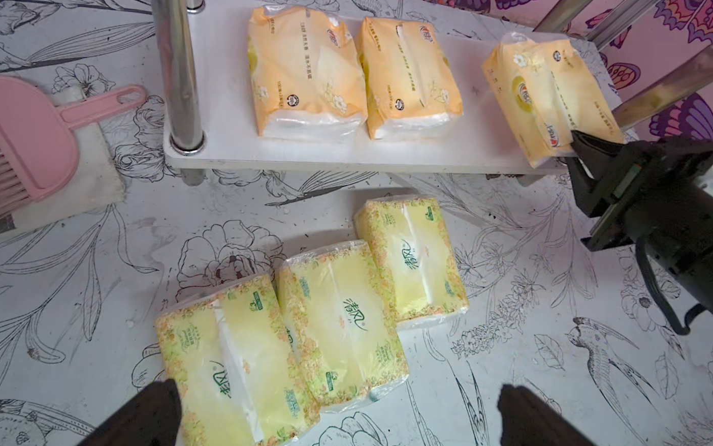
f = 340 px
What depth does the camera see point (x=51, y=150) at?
About 301 mm.
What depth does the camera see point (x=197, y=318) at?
About 270 mm.
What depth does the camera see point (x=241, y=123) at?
About 319 mm.
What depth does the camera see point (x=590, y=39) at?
About 765 mm.
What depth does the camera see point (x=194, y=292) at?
About 315 mm.
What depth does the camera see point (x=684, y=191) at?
About 260 mm.
